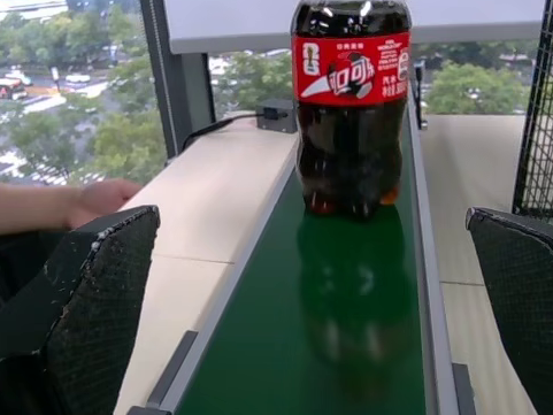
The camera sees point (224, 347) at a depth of 168 mm.
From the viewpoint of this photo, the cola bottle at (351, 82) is 223 mm away.
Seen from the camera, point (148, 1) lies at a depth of 812 mm.
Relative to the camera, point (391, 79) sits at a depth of 227 mm.
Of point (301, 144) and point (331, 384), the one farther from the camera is point (301, 144).
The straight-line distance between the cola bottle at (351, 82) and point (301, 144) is 51 mm.
